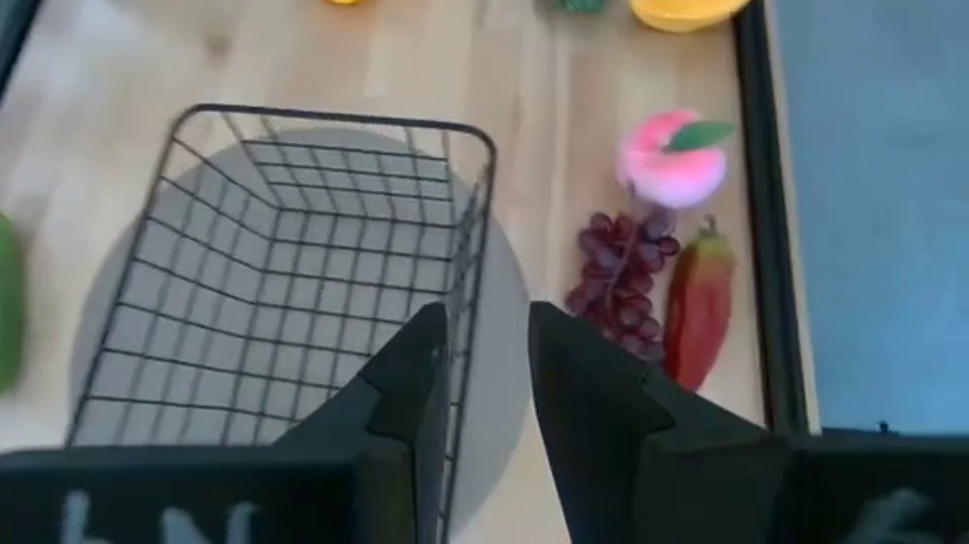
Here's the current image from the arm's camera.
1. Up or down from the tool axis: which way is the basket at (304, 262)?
down
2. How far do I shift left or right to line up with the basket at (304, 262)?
left 12.2 centimetres
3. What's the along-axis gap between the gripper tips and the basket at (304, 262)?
32.8 centimetres
